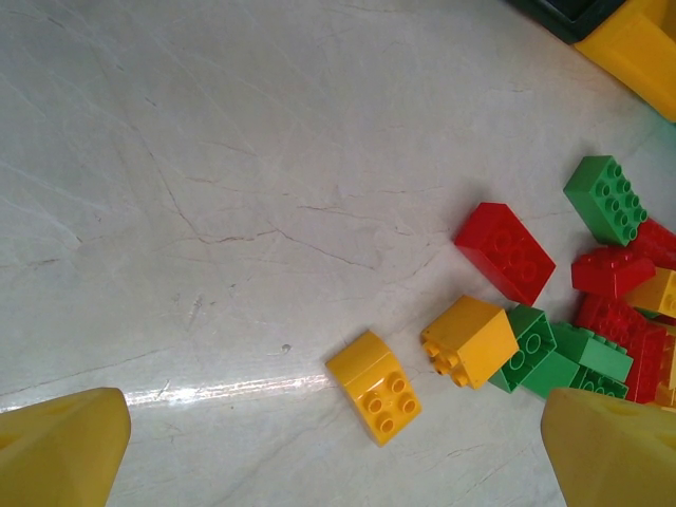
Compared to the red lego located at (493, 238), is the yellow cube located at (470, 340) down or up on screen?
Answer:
down
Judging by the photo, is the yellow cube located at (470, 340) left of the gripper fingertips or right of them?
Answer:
right
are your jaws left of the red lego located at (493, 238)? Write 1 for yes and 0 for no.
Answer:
1
